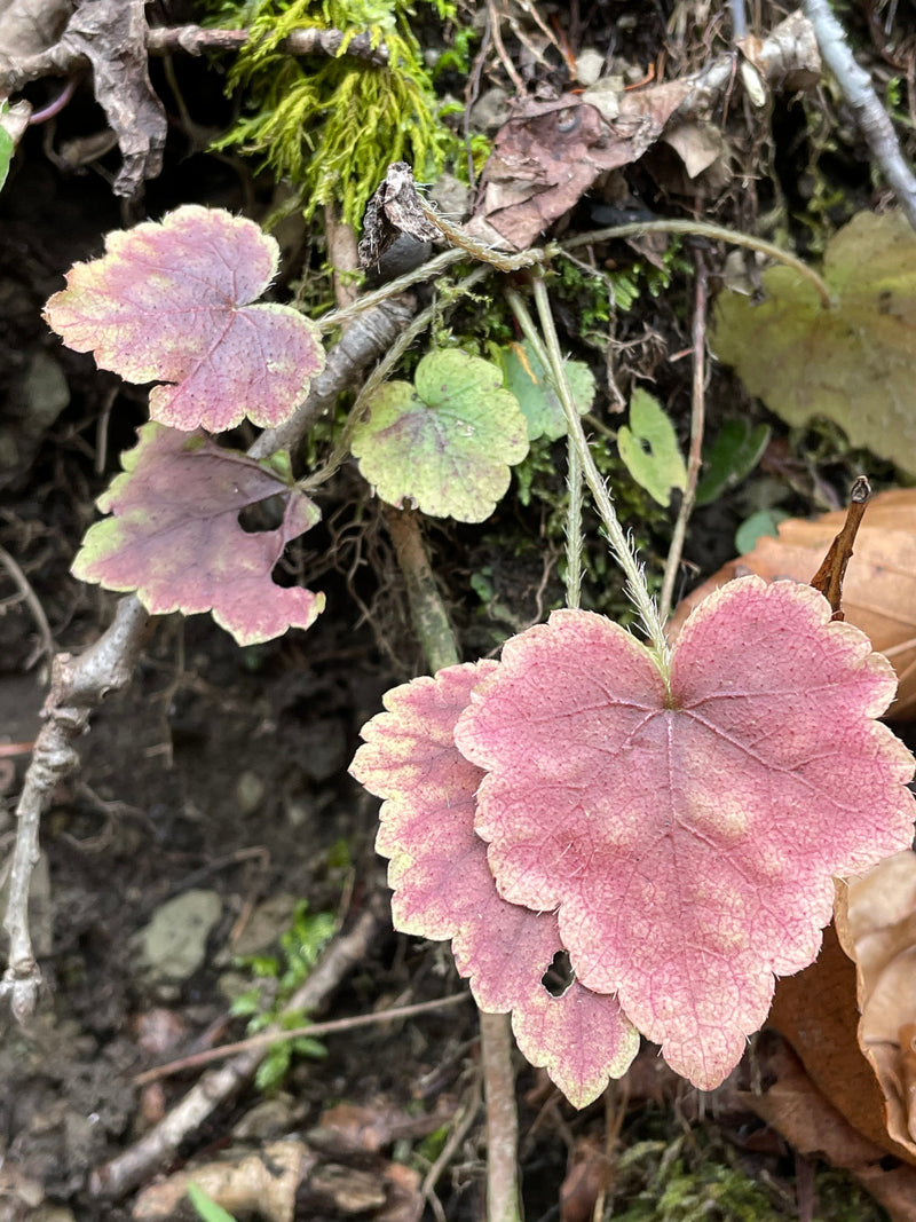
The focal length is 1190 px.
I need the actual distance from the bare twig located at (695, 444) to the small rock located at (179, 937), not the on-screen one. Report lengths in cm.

Roughly 14.5 cm

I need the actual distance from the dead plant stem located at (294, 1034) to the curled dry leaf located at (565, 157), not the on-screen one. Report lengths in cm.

Roughly 16.8 cm

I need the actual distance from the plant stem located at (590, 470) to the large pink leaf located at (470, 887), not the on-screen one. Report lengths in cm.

Roughly 6.4 cm

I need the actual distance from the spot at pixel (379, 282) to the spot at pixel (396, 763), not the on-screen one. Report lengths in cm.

Roughly 7.7 cm

